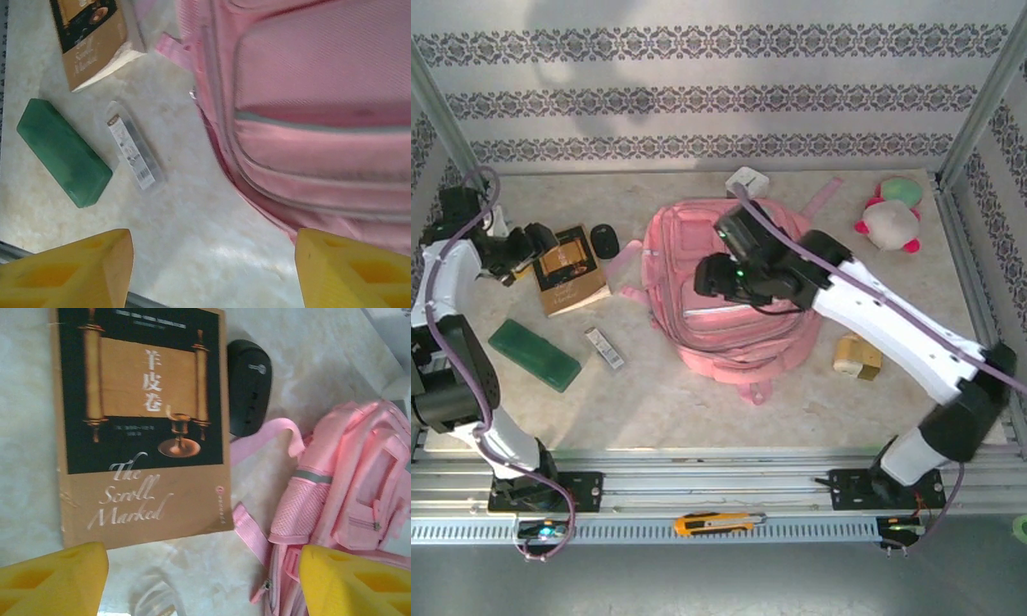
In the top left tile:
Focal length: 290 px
Q: lateral offset of the bag at x=331, y=85 from the end effector's fingertips. In millimeters, please.

101 millimeters right

Along the gripper's pointing direction, would the bag at x=331, y=85 lie beyond a 300 millimeters advance? (yes/no)

No

